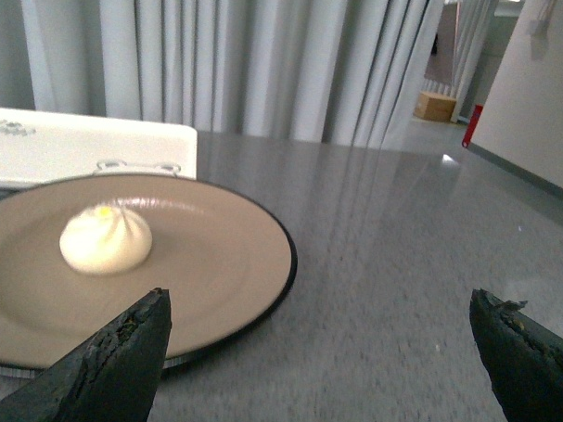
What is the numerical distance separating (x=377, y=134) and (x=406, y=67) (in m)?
0.13

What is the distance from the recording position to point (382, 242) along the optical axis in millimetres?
395

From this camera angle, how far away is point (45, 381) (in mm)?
66

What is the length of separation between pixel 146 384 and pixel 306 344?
174mm

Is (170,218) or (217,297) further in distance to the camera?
(170,218)

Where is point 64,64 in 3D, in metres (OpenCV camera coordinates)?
(-0.356, -0.241, 0.606)

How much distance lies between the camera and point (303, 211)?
0.44 m

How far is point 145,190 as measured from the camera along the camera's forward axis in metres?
0.33

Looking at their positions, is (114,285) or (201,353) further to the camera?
(114,285)

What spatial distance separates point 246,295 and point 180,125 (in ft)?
1.65

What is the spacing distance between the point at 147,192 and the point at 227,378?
184 mm

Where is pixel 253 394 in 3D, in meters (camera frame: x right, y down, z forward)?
(-0.016, 0.105, 0.207)

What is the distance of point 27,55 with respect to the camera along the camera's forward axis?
60.7 cm

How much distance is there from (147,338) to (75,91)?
676 mm

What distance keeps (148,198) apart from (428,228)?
1.044ft

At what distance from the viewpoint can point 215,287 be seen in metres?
0.26

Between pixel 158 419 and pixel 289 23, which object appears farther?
pixel 289 23

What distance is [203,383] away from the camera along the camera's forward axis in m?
0.21

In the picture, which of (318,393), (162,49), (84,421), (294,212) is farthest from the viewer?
(162,49)

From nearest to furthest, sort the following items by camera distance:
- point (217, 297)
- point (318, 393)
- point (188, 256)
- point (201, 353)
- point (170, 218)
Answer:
point (201, 353)
point (318, 393)
point (217, 297)
point (188, 256)
point (170, 218)

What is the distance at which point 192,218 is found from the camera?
1.048 ft

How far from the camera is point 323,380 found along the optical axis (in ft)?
0.73

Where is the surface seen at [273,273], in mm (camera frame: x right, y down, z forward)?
(-5, 41, 242)
